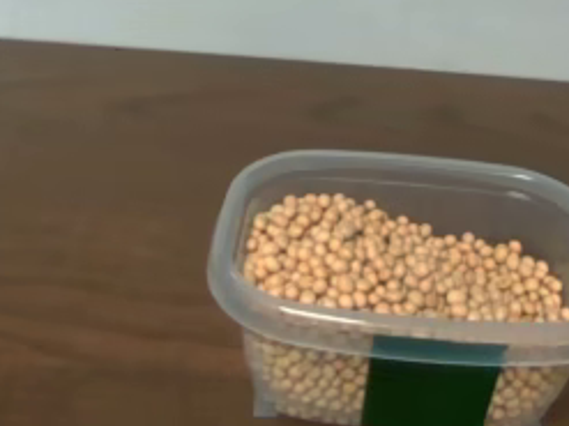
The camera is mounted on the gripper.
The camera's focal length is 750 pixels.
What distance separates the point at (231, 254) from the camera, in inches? 11.2
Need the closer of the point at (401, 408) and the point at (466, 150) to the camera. point at (401, 408)
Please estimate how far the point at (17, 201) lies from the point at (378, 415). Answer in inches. 9.9
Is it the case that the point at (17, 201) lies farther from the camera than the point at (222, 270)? Yes
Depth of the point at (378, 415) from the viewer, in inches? 11.5
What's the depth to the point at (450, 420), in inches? 11.2
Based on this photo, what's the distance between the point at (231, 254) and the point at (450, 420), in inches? 4.1
